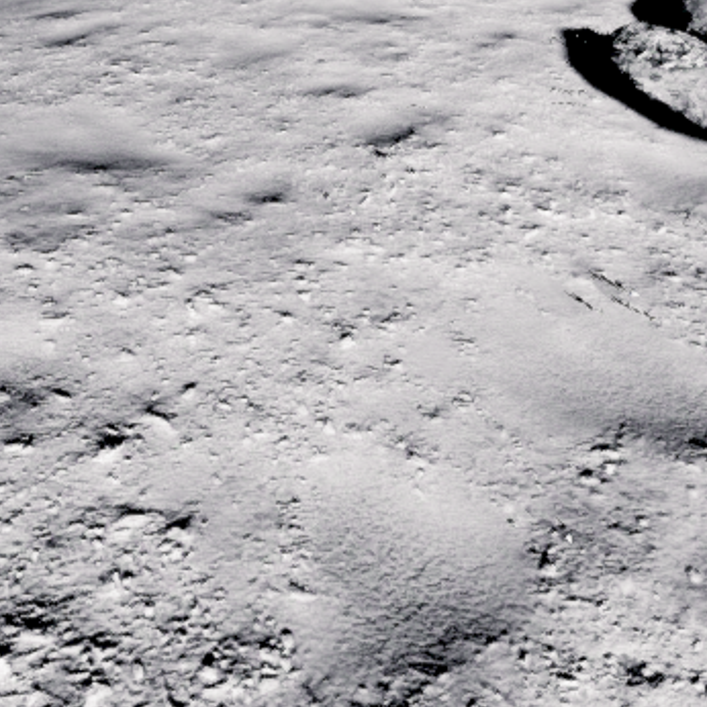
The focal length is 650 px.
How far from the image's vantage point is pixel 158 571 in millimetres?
2365

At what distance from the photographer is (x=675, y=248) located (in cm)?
457

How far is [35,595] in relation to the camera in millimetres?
2226

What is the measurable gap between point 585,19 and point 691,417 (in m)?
6.03

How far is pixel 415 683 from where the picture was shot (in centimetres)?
224

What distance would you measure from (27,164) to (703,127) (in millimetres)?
5253

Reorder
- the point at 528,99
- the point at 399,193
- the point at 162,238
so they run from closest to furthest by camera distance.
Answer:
the point at 162,238 → the point at 399,193 → the point at 528,99

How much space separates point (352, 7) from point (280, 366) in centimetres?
596

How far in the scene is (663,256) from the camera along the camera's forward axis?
449 cm

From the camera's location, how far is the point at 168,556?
7.91ft

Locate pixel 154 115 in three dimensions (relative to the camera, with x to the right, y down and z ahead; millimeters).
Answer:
(-1760, -2099, 5459)

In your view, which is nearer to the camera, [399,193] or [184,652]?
[184,652]

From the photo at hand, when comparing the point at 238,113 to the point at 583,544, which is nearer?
the point at 583,544

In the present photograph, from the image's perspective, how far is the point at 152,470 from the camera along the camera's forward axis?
2667 mm

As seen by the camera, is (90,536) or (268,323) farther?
(268,323)

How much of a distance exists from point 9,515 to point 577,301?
3.17 metres

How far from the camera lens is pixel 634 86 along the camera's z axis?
579 cm

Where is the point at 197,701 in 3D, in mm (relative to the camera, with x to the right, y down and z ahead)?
(-503, 1090, 2083)

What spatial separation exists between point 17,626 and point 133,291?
187cm

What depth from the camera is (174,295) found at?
3520 mm

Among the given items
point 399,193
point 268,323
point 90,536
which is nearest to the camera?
point 90,536

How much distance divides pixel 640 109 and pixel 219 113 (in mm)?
3751

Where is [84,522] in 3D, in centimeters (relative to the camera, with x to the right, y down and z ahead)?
(-104, 64, 245)
